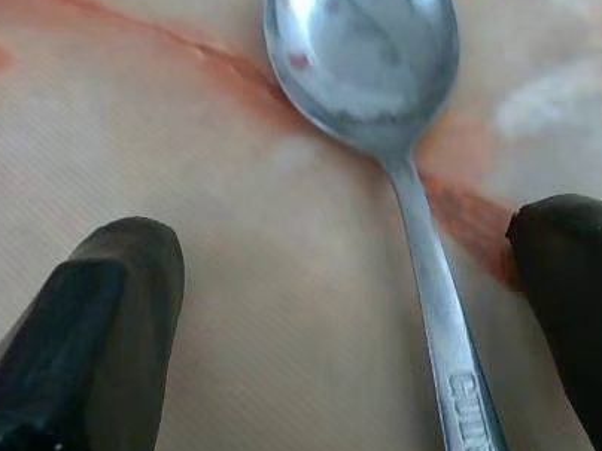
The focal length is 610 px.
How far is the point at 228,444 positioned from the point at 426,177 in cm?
6.3

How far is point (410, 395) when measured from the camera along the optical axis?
9.4cm

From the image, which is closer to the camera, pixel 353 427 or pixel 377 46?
pixel 353 427

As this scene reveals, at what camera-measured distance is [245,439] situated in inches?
3.52

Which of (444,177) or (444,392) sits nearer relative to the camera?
(444,392)

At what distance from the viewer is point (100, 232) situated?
85 mm

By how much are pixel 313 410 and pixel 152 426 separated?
2.9 cm

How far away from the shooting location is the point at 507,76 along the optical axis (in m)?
0.129

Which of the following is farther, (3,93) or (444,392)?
(3,93)

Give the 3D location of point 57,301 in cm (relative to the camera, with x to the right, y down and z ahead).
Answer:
(-2.7, 0.9, 6.6)

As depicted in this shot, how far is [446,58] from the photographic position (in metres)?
0.119

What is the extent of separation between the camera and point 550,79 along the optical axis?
12.9 cm

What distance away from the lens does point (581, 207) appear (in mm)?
89

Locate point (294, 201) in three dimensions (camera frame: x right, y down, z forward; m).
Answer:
(-0.001, -0.004, 0.110)

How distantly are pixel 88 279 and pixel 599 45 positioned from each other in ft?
0.404

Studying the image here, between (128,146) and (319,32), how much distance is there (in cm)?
4.3

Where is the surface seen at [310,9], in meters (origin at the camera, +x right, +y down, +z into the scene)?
(0.002, -0.042, 0.118)

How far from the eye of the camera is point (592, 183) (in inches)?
4.64

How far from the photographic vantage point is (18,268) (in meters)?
0.101

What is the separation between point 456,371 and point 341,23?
7.1 cm

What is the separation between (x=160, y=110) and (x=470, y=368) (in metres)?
0.075
